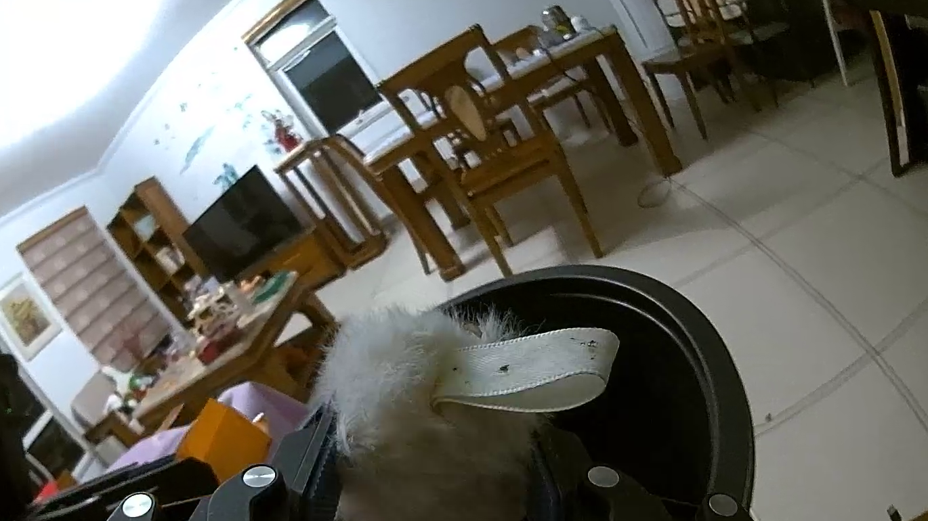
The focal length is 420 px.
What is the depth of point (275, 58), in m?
3.186
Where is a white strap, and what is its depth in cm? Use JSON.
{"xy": [559, 369], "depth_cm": 8.9}
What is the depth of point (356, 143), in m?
3.515
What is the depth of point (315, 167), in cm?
333.2
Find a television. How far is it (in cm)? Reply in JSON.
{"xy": [251, 219], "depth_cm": 353.7}
